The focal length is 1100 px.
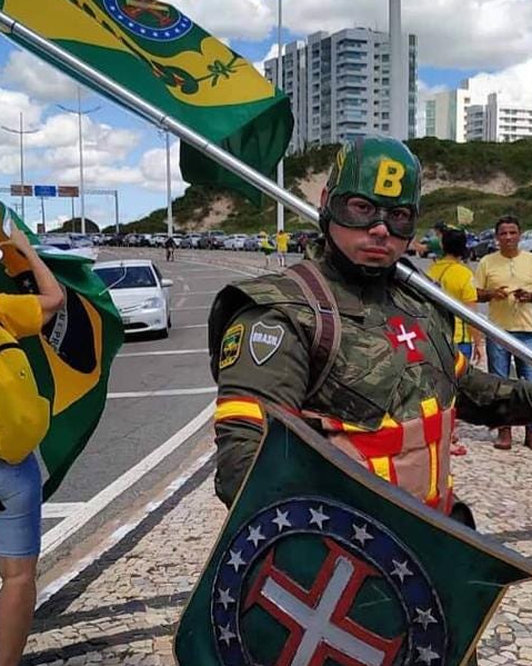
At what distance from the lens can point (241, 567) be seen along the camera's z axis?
81.5 inches

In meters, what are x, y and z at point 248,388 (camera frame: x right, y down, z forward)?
(-0.03, 0.11, 2.19)

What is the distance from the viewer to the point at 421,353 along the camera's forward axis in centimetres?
249

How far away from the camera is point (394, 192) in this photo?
96.4 inches

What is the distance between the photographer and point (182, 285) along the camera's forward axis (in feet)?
134

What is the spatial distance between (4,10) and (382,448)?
2796 mm

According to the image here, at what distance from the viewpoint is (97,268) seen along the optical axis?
862 inches

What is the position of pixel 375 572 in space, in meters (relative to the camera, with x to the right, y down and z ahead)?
(0.21, 0.45, 2.04)

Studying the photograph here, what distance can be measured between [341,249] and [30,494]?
2166 millimetres

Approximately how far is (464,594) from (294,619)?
324 millimetres

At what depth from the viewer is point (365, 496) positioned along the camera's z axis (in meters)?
2.01

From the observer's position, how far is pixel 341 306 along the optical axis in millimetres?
2419

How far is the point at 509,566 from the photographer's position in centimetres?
200

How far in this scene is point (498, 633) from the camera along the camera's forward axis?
4.79 meters

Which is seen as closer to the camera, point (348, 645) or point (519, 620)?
point (348, 645)

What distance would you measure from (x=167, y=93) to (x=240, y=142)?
34 centimetres

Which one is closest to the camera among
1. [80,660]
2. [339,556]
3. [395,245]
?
[339,556]

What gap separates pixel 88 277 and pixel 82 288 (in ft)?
0.31

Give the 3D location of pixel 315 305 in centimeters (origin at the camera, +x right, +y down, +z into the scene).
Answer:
(11, -6, 233)

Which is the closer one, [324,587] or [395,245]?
[324,587]

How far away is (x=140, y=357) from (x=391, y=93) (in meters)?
5.79

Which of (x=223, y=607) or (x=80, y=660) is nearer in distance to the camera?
(x=223, y=607)

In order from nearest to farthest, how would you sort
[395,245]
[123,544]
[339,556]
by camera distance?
[339,556] → [395,245] → [123,544]
